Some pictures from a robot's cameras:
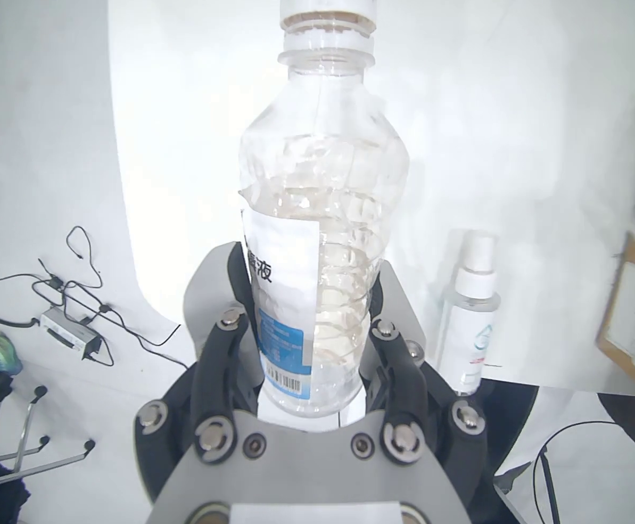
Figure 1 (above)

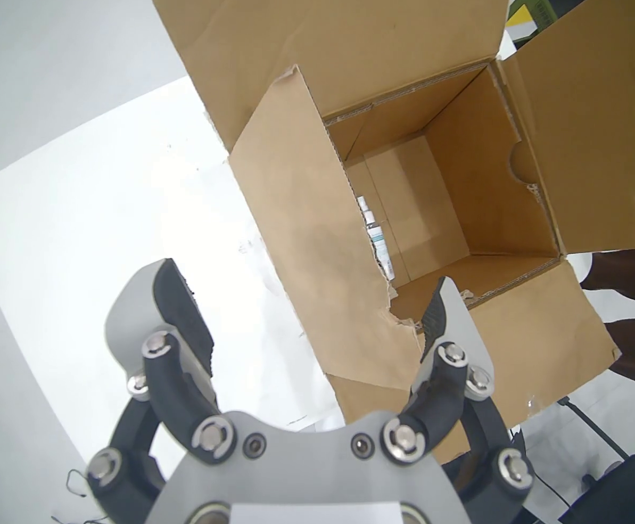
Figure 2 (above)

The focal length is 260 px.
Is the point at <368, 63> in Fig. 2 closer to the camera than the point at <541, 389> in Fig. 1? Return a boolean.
true
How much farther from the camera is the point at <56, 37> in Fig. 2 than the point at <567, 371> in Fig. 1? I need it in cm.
67.3 cm
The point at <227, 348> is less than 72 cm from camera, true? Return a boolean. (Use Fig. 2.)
true
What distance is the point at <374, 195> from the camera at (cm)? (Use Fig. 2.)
~41.0 cm
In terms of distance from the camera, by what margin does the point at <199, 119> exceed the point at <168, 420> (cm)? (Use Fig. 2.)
~32.5 cm
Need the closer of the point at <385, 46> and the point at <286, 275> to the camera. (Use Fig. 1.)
the point at <286, 275>
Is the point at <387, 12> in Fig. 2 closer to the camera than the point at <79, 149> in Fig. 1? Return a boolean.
true
